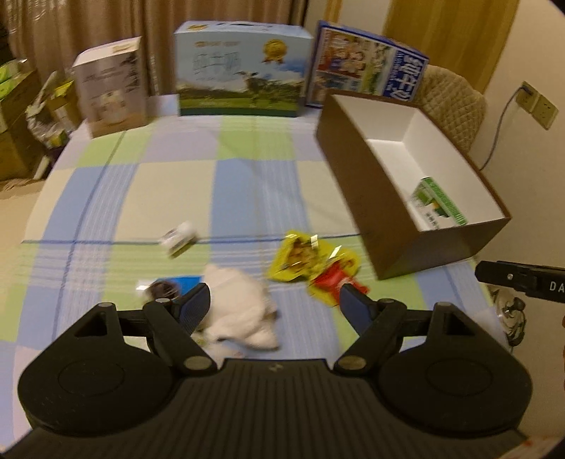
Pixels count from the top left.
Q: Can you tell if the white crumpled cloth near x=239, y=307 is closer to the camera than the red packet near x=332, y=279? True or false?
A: True.
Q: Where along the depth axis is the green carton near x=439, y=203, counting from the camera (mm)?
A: 391 millimeters.
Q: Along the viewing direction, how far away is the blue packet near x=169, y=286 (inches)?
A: 9.6 inches.
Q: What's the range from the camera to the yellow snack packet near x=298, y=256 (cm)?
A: 34.0 centimeters.
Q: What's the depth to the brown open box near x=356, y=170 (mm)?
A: 381 millimeters.
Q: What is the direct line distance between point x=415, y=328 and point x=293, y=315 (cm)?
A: 23.4 centimeters.
